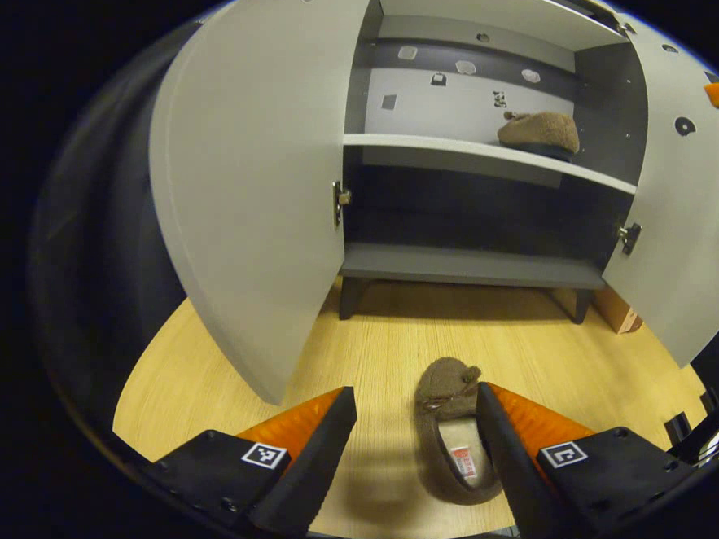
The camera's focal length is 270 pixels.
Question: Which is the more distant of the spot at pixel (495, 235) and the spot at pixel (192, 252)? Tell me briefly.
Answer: Looks like the spot at pixel (495, 235).

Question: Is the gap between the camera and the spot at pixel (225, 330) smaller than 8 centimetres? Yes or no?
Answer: no

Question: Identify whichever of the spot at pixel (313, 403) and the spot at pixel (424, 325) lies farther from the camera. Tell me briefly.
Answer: The spot at pixel (424, 325) is further away.

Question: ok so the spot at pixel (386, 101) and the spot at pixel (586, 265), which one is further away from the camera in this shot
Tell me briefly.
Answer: That's the spot at pixel (386, 101).

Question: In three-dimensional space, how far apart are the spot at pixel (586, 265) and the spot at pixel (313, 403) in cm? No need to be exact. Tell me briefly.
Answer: About 49 centimetres apart.

